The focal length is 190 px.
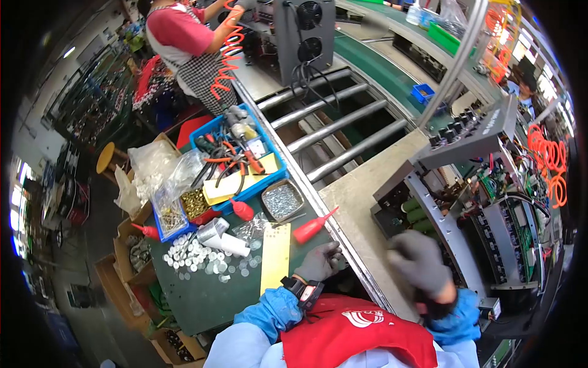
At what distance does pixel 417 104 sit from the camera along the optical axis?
827 mm

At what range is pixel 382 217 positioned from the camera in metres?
0.570

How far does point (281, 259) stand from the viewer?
21.80 inches

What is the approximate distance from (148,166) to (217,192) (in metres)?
0.317

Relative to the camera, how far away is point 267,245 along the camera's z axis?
576 millimetres

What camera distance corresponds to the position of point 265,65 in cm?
93.2

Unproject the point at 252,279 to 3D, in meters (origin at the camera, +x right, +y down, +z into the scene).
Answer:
(-0.136, 0.315, 0.528)

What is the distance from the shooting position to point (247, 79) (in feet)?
3.081

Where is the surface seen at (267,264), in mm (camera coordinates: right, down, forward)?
(-90, 268, 549)

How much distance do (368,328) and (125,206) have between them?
81.1 centimetres

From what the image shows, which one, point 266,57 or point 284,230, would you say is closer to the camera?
point 284,230

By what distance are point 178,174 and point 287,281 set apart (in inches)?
19.65

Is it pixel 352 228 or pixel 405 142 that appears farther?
pixel 405 142

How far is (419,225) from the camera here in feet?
1.347

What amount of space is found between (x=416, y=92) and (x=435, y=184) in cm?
66.7

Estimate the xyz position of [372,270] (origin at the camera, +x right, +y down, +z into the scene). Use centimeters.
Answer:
(25.5, 30.0, 53.5)

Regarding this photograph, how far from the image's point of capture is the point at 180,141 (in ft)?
3.587

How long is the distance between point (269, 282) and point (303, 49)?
0.923 metres

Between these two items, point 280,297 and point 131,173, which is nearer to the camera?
point 280,297

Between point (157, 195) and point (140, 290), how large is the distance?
704mm

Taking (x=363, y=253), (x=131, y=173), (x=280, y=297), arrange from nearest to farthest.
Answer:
1. (x=280, y=297)
2. (x=363, y=253)
3. (x=131, y=173)

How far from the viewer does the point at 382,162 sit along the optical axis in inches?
27.05

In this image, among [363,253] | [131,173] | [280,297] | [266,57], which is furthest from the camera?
[266,57]
